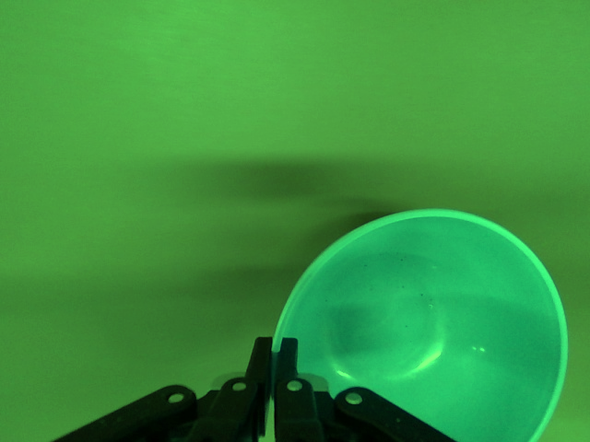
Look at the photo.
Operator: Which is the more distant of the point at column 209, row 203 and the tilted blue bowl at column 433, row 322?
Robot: The point at column 209, row 203, it's more distant.
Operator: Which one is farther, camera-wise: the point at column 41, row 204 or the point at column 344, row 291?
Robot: The point at column 41, row 204, it's more distant.
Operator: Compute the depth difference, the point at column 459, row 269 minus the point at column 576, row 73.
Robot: -4.5 inches, approximately.
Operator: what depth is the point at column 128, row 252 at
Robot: I'd say 11.0 inches.
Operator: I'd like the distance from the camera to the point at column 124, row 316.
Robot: That's 11.6 inches.
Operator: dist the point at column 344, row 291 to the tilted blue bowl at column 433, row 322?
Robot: About 1.9 inches.
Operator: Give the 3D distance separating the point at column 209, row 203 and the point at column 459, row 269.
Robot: ~7.2 inches
